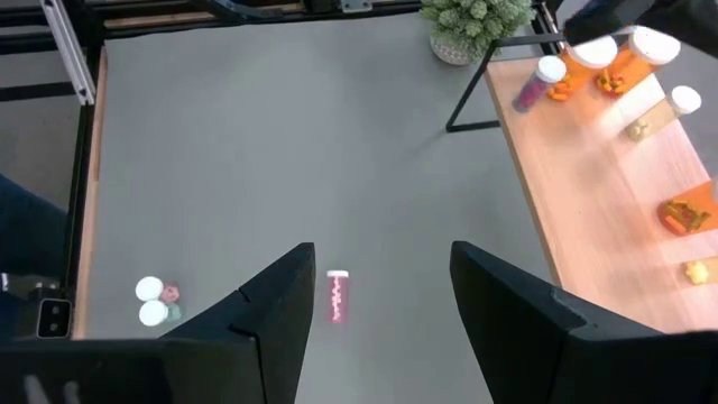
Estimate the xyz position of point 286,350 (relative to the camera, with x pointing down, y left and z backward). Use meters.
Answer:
(0.031, 0.014, -0.074)

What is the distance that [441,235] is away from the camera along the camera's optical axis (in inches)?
19.43

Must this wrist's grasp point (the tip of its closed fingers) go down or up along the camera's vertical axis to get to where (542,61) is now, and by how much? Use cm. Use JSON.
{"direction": "up", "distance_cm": 15.0}

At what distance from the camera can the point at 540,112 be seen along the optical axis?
0.395 meters

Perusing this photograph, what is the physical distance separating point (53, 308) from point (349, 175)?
38.5 cm

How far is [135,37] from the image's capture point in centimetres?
59.3

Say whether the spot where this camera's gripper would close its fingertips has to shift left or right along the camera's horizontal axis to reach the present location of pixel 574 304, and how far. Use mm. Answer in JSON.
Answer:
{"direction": "right", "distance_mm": 31}

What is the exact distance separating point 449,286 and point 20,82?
0.705 metres

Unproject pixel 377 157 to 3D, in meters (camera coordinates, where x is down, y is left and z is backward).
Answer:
(-0.063, -0.031, -0.531)

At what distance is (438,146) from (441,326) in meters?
0.252

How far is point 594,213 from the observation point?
14.02 inches

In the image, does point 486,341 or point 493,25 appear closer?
point 486,341

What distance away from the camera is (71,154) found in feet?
1.701

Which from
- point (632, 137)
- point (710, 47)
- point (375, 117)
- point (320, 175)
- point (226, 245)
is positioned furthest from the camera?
point (375, 117)

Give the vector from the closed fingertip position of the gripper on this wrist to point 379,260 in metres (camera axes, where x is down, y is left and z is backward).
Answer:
(0.060, -0.021, -0.369)

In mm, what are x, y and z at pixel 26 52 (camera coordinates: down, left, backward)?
(-237, 525, -578)

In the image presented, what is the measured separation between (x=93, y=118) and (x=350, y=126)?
0.382m

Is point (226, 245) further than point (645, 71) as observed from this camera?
Yes

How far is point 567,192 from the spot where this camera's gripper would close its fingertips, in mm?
325

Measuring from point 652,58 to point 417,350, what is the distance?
0.391m

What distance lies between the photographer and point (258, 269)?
0.468 meters

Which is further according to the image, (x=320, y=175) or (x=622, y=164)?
(x=320, y=175)

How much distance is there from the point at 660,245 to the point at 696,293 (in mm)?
49

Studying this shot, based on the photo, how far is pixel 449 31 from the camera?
513 millimetres

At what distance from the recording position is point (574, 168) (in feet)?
1.223

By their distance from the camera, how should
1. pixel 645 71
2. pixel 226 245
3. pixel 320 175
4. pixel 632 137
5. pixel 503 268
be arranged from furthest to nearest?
pixel 320 175 → pixel 226 245 → pixel 632 137 → pixel 645 71 → pixel 503 268

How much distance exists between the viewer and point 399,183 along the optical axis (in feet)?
1.699
